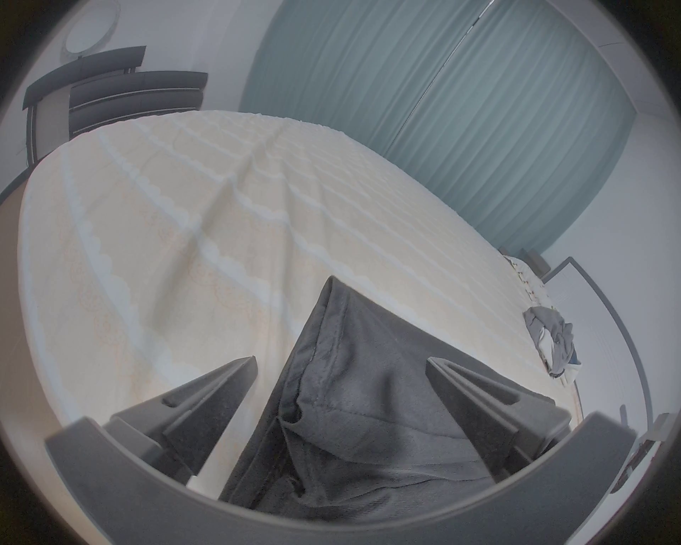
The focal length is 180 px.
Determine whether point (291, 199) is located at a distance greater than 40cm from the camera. No.
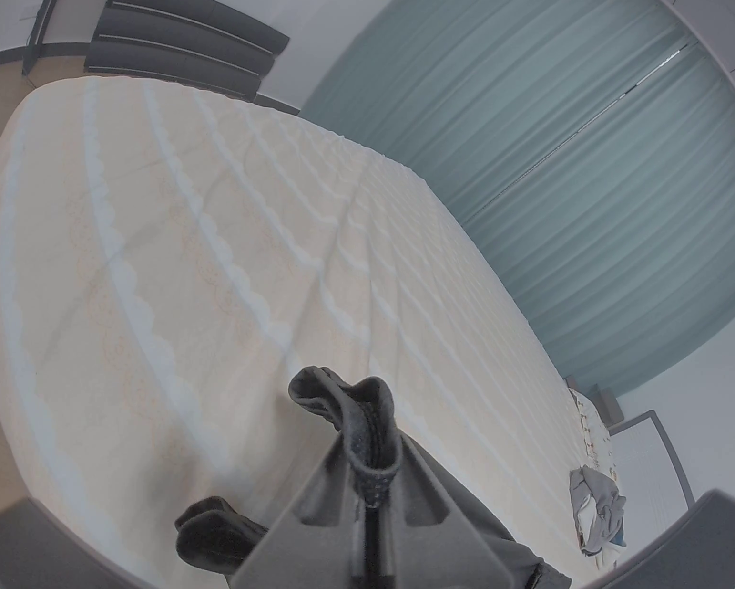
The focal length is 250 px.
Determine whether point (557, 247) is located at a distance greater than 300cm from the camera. No.
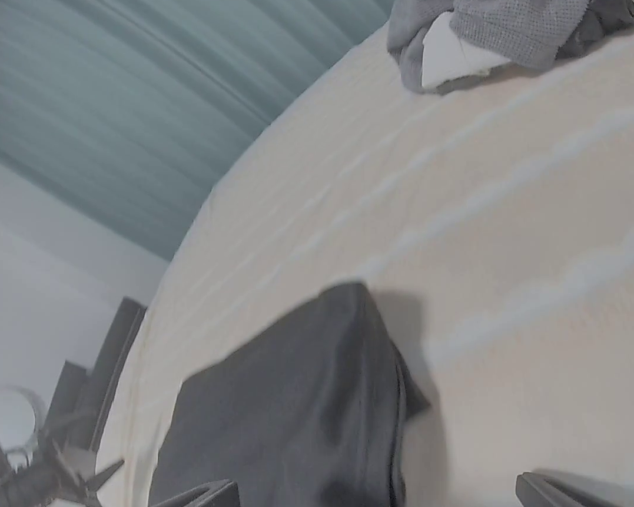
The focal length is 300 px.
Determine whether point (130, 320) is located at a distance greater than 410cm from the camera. No.
